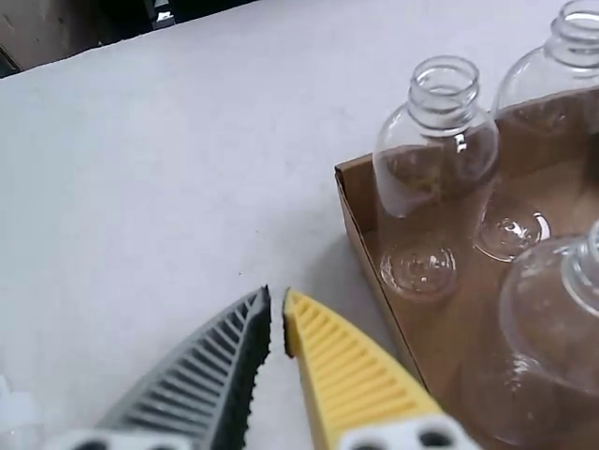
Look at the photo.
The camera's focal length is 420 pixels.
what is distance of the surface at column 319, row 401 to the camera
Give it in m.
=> 0.092 m
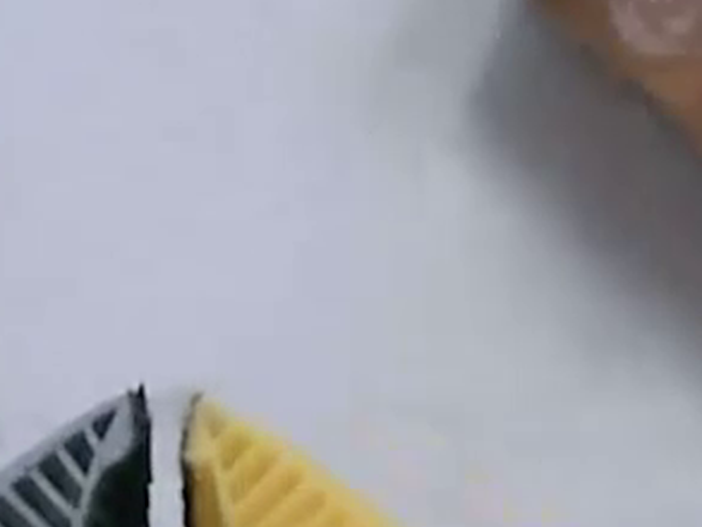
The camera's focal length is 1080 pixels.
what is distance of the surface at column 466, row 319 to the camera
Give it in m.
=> 0.280 m
